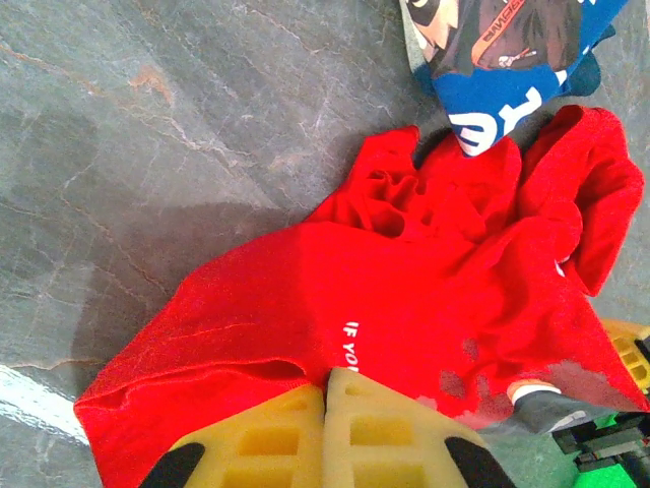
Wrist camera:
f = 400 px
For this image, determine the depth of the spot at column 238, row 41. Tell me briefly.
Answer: Roughly 19.2 centimeters.
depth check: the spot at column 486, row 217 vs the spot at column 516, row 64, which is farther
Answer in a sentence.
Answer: That would be the spot at column 486, row 217.
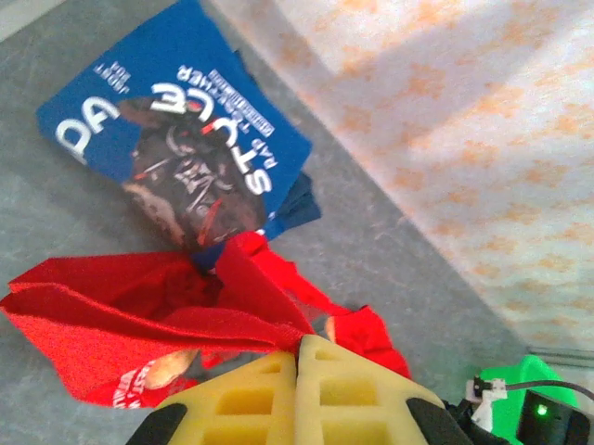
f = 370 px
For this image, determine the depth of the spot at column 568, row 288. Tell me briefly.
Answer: Roughly 68.6 centimeters.
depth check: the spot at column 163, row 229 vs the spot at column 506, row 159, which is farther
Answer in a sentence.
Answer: That would be the spot at column 506, row 159.
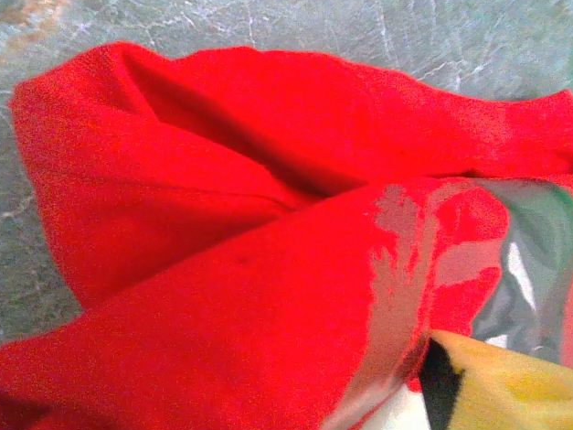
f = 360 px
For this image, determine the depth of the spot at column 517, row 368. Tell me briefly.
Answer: Roughly 7.1 centimeters.
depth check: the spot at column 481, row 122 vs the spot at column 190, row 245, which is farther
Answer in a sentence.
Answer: That would be the spot at column 481, row 122.
